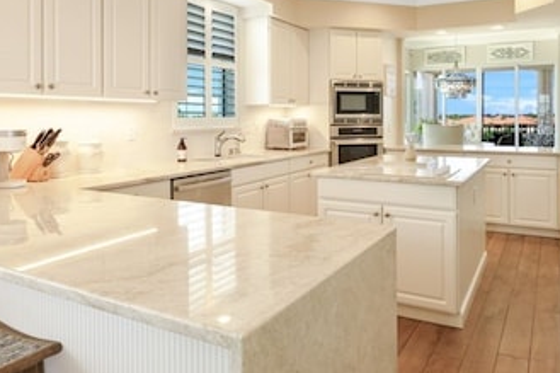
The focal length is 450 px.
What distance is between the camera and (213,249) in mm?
1330

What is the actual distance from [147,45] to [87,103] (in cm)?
61

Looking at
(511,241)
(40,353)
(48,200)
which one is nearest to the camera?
(40,353)

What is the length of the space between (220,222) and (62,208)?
0.78 meters

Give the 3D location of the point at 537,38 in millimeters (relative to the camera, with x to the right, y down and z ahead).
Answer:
(4643, -2679, 7544)

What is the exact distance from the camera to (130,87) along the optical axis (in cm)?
331

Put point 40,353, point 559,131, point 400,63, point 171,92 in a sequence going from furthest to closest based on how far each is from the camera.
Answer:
point 559,131 → point 400,63 → point 171,92 → point 40,353

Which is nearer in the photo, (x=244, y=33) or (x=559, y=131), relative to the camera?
(x=244, y=33)

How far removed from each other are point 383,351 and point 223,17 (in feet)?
13.1

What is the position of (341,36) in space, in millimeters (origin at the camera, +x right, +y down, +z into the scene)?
(787, -1917, 5471)

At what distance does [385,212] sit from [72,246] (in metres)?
2.07

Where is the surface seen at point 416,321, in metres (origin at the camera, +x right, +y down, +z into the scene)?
(0.90, 0.85, 3.05)

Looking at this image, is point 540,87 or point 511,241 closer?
point 511,241

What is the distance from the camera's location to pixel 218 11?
14.7 ft

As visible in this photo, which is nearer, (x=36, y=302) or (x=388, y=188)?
(x=36, y=302)

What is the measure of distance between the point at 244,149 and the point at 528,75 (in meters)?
5.90

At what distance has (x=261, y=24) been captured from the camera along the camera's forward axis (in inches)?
190

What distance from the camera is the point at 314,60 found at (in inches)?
217

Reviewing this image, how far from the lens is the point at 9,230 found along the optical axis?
5.27 feet

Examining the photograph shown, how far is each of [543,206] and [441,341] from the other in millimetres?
2731

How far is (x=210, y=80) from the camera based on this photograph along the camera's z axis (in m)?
4.47

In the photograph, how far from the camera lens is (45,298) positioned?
1364 mm

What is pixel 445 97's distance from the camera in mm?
8549
